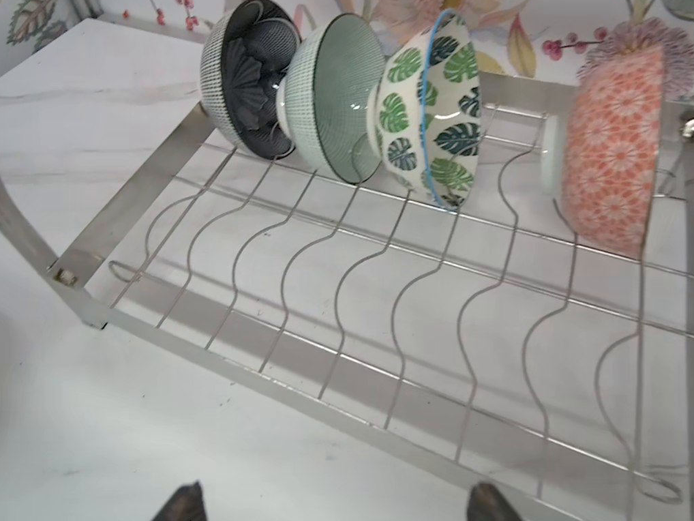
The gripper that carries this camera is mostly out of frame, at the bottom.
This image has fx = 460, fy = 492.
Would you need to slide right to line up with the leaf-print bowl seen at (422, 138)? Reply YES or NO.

YES.

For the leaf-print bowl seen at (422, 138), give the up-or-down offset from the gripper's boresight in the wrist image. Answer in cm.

2.2 centimetres up.

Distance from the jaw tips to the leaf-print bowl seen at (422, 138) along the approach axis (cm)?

Approx. 20.0 centimetres.

